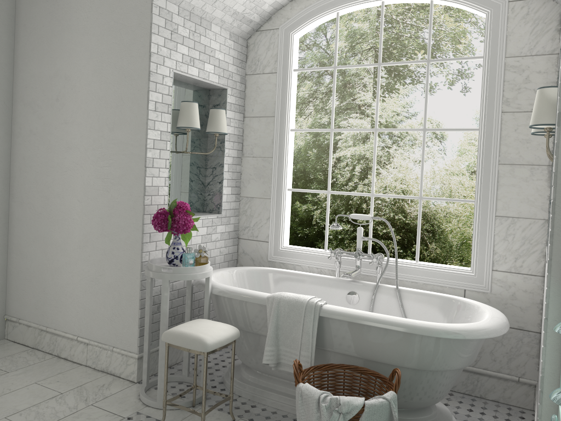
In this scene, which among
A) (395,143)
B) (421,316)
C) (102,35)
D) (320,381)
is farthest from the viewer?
(395,143)

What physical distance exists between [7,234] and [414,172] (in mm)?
6649

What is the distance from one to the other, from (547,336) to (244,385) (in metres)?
1.96

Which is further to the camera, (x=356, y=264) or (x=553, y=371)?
(x=356, y=264)

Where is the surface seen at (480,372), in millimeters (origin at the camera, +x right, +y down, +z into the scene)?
(1427, 1303, 3469)

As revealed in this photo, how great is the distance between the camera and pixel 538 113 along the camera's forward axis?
2.53 m

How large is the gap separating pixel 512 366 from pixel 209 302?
2.15 meters

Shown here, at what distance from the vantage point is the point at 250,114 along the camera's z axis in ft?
14.5

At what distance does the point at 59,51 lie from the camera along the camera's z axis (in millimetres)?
3841

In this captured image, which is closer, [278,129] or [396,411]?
[396,411]

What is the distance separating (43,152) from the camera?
3940 millimetres

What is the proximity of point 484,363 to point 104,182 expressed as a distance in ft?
10.0

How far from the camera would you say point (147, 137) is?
11.2 ft

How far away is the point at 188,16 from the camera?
12.2 feet

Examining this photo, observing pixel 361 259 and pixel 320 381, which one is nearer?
pixel 320 381

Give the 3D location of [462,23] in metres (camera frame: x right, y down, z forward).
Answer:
(3.13, -2.87, 8.36)

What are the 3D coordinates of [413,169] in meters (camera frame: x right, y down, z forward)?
(2.40, -0.38, 8.76)

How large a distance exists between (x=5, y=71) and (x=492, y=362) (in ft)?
14.6

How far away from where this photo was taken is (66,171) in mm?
3804

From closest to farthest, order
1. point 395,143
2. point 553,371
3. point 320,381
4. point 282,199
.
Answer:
point 553,371 < point 320,381 < point 282,199 < point 395,143

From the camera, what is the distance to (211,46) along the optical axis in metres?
3.97

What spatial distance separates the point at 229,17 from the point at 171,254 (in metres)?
2.03

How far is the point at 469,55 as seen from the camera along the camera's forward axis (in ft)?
27.2
